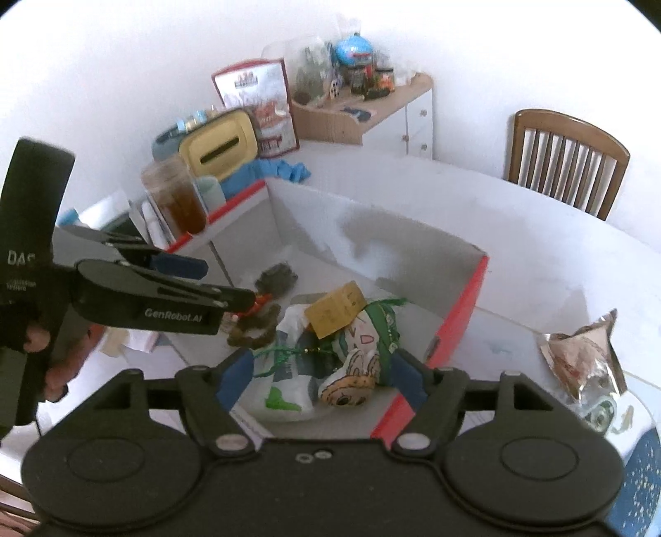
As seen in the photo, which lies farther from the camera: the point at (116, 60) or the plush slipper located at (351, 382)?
the point at (116, 60)
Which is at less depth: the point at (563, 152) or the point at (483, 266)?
The nearer one is the point at (483, 266).
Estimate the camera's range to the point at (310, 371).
Looks like 10.1 inches.
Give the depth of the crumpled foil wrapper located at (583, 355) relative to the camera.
8.4 inches.
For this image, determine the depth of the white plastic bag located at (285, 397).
That's 9.4 inches.
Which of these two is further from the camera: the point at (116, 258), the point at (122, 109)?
The point at (122, 109) is more distant.
